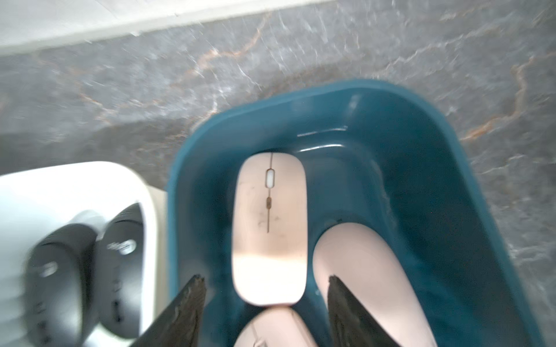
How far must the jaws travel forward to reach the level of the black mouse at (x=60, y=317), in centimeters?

2.3

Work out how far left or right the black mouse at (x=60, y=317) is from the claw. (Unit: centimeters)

15.9 left

